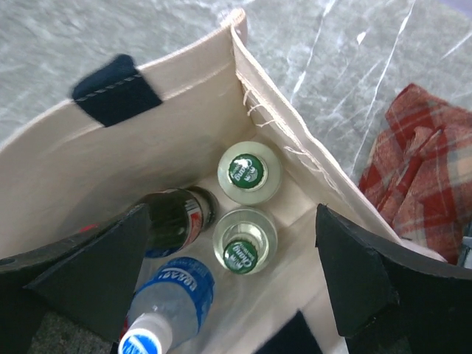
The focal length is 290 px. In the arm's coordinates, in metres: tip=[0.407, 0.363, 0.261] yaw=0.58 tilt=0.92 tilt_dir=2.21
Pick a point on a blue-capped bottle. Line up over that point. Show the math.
Blue-capped bottle: at (169, 307)
Where the gripper would land: (247, 201)
Gap right in the picture ≈ -0.056 m
Gap up in the picture ≈ -0.079 m
Picture right, in the arm's axes = (cos(yaw), sin(yaw)) = (cos(0.58), sin(0.58)) = (0.836, 0.548)
Picture up, in the arm's axes = (-sin(yaw), cos(yaw)) = (-0.548, 0.836)
Move = gap right × picture right + gap up × picture up = -0.056 × (0.836, 0.548) + (-0.079) × (-0.548, 0.836) = (-0.004, -0.097) m
Target = tip + move = (0.407, 0.363) + (-0.004, -0.097) = (0.403, 0.266) m
Distance to move = √((-0.004)² + (-0.097)²) = 0.097 m
Lined up before the move (within 0.02 m)? 0.097 ≥ 0.02, so no
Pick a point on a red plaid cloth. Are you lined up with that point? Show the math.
Red plaid cloth: at (417, 178)
Where the gripper would land: (247, 201)
Gap right in the picture ≈ 0.197 m
Gap up in the picture ≈ 0.023 m
Picture right, in the arm's axes = (cos(yaw), sin(yaw)) = (cos(0.58), sin(0.58)) = (0.836, 0.548)
Picture up, in the arm's axes = (-sin(yaw), cos(yaw)) = (-0.548, 0.836)
Move = gap right × picture right + gap up × picture up = 0.197 × (0.836, 0.548) + 0.023 × (-0.548, 0.836) = (0.152, 0.127) m
Target = tip + move = (0.407, 0.363) + (0.152, 0.127) = (0.559, 0.490) m
Distance to move = √(0.152² + 0.127²) = 0.198 m
Lined up (within 0.02 m)? 0.198 ≥ 0.02, so no
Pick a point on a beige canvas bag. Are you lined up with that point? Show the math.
Beige canvas bag: at (72, 171)
Where the gripper would land: (247, 201)
Gap right in the picture ≈ -0.114 m
Gap up in the picture ≈ 0.023 m
Picture right, in the arm's axes = (cos(yaw), sin(yaw)) = (cos(0.58), sin(0.58)) = (0.836, 0.548)
Picture up, in the arm's axes = (-sin(yaw), cos(yaw)) = (-0.548, 0.836)
Move = gap right × picture right + gap up × picture up = -0.114 × (0.836, 0.548) + 0.023 × (-0.548, 0.836) = (-0.108, -0.043) m
Target = tip + move = (0.407, 0.363) + (-0.108, -0.043) = (0.299, 0.320) m
Distance to move = √((-0.108)² + (-0.043)²) = 0.116 m
Lined up (within 0.02 m)? 0.116 ≥ 0.02, so no
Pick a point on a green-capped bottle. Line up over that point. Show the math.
Green-capped bottle: at (249, 167)
Where the gripper would land: (247, 201)
Gap right in the picture ≈ 0.005 m
Gap up in the picture ≈ 0.028 m
Picture right, in the arm's axes = (cos(yaw), sin(yaw)) = (cos(0.58), sin(0.58)) = (0.836, 0.548)
Picture up, in the arm's axes = (-sin(yaw), cos(yaw)) = (-0.548, 0.836)
Move = gap right × picture right + gap up × picture up = 0.005 × (0.836, 0.548) + 0.028 × (-0.548, 0.836) = (-0.011, 0.026) m
Target = tip + move = (0.407, 0.363) + (-0.011, 0.026) = (0.396, 0.389) m
Distance to move = √((-0.011)² + 0.026²) = 0.028 m
Lined up before the move (within 0.02 m)? 0.028 ≥ 0.02, so no
